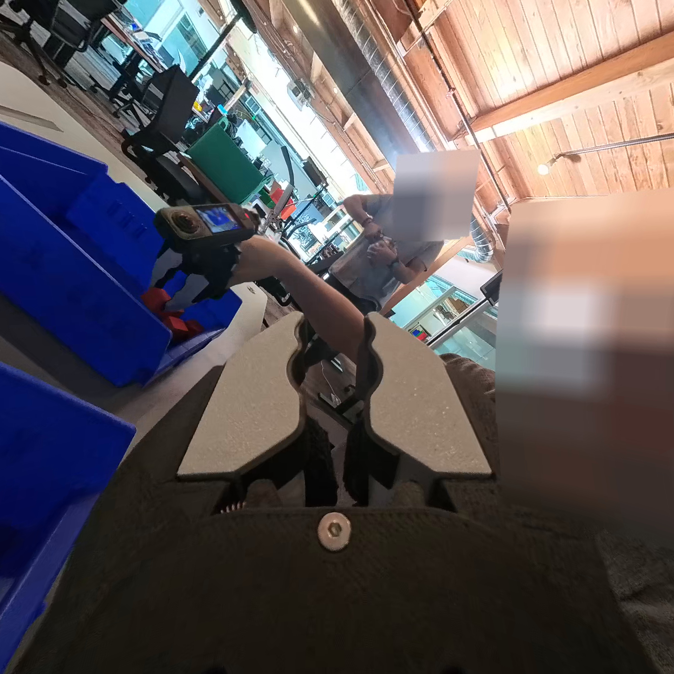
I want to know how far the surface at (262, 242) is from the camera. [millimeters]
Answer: 415
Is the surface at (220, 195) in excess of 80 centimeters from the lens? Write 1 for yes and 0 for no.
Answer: 1
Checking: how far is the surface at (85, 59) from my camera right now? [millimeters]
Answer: 4109
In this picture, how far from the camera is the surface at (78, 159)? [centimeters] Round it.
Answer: 39
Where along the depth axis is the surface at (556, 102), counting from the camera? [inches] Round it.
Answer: 92
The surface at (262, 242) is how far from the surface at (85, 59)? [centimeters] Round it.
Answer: 644
